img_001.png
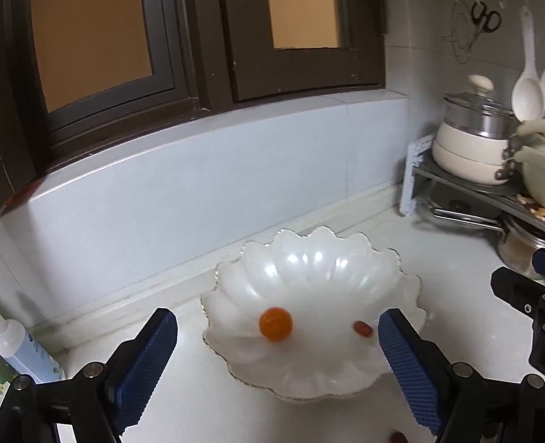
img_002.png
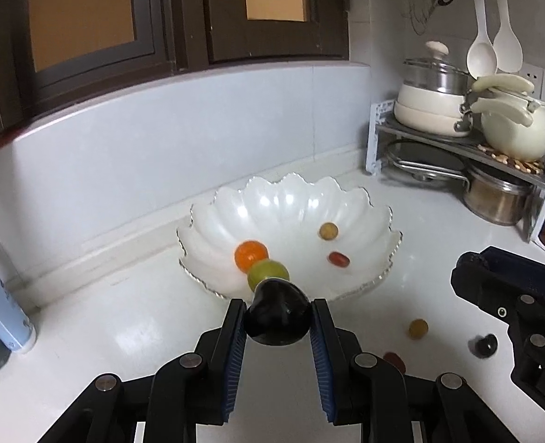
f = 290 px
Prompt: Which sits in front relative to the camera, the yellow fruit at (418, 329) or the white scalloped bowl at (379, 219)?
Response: yellow fruit

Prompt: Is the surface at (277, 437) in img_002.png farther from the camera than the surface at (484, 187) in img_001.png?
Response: no

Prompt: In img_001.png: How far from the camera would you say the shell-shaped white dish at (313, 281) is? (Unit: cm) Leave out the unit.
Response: 44.1

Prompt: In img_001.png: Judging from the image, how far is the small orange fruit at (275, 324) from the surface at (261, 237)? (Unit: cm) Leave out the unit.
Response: 17.5

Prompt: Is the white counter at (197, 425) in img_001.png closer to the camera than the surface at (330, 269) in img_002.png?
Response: yes

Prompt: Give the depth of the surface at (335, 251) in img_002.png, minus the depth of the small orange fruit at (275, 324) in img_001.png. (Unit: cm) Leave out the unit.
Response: 5.5

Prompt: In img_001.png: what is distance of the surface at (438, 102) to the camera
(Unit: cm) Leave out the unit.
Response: 56.4

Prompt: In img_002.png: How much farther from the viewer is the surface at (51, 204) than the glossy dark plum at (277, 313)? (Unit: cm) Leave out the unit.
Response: 20.8

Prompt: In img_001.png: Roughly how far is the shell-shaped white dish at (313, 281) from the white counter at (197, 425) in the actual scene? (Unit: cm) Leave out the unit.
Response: 27.5

